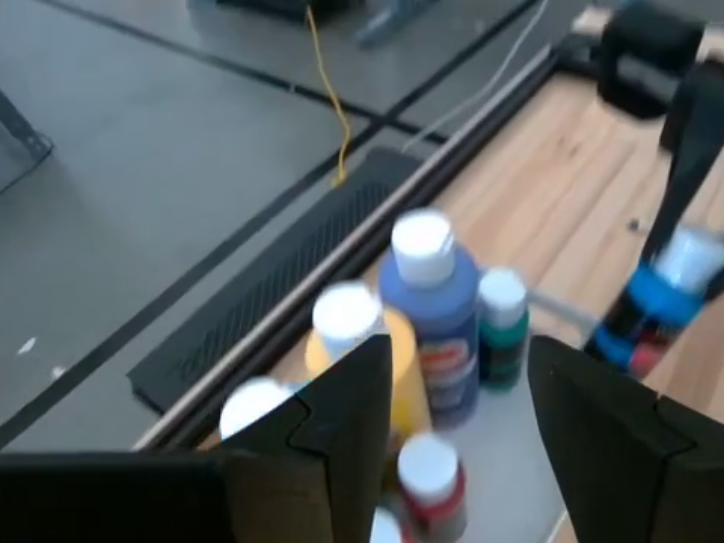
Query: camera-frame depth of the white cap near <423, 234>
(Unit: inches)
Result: 8.6in
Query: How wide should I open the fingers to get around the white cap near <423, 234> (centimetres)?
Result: 2.8cm
